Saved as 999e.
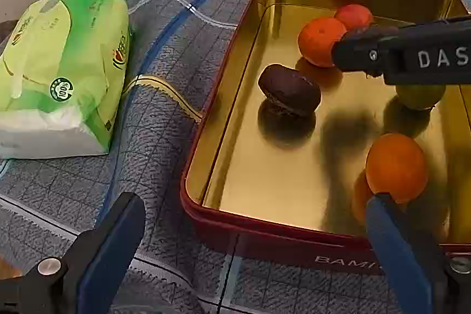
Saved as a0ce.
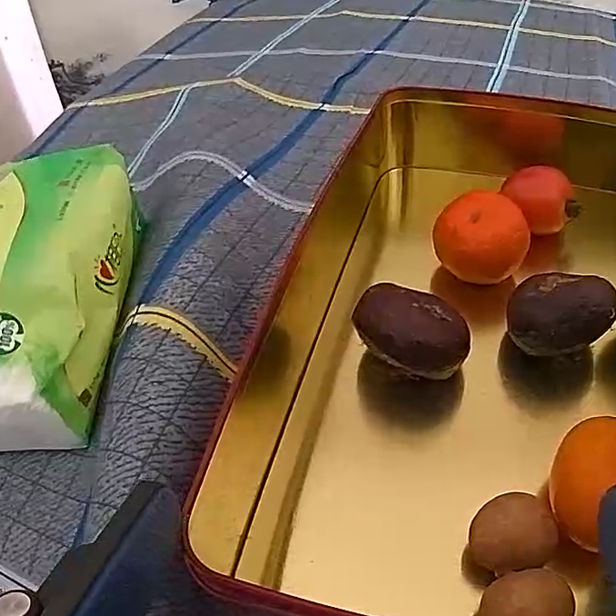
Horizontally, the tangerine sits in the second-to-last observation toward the right.
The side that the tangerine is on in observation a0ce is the right.
